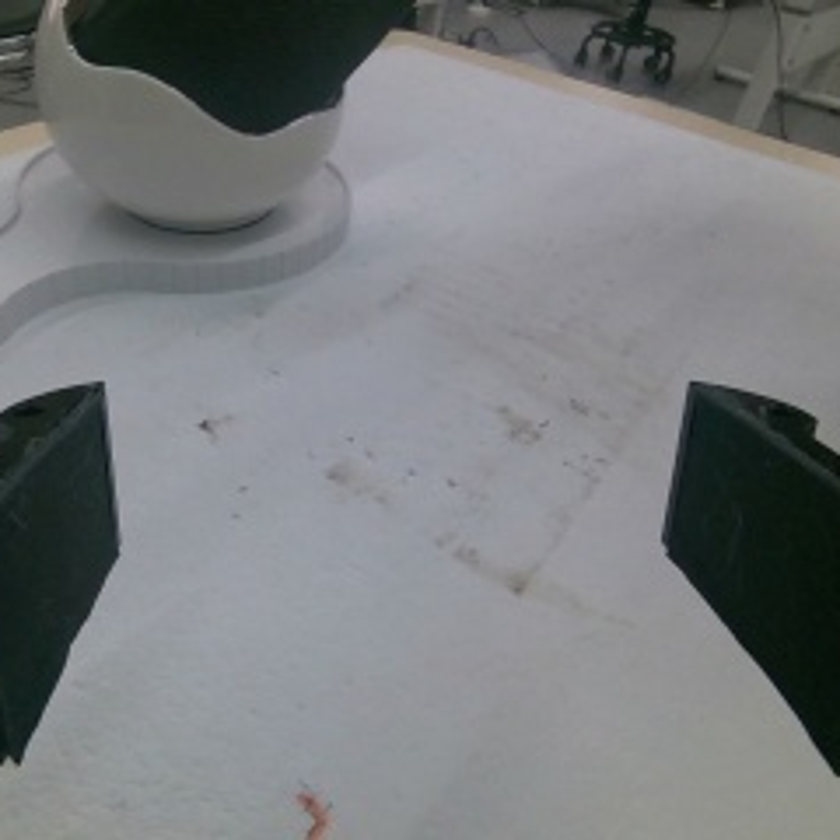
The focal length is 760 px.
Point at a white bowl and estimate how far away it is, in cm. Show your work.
Location: (197, 176)
Endpoints: (38, 84), (299, 185)
Span in the image = √((299 − 38)² + (185 − 84)²) = 280 px
True span ≈ 11.6 cm
Depth = focal length × true span ÷ span in the image = 760 × 11.6 ÷ 280 = 31.5 cm
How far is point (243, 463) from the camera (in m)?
0.262
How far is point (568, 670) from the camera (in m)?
0.211
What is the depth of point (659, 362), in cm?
33.4
